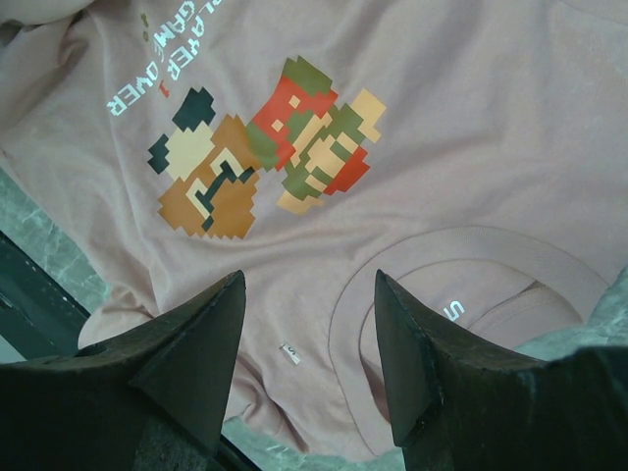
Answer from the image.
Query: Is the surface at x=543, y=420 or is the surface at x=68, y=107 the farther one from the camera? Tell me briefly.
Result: The surface at x=68, y=107 is the more distant one.
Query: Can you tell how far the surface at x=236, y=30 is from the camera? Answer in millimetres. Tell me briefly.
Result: 275 mm.
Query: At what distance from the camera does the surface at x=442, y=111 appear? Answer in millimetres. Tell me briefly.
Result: Approximately 236 mm.
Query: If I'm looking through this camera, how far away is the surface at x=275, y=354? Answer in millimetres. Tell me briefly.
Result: The depth is 319 mm.
